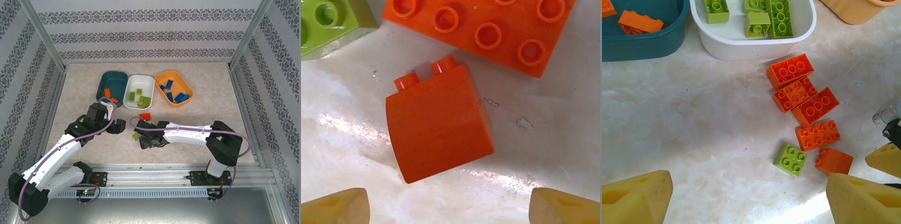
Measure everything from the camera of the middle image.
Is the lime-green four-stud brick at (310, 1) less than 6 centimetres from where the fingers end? no
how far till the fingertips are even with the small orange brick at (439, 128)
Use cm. 1.3
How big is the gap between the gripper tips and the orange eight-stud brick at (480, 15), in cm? 6.5
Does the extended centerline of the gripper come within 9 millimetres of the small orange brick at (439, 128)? no
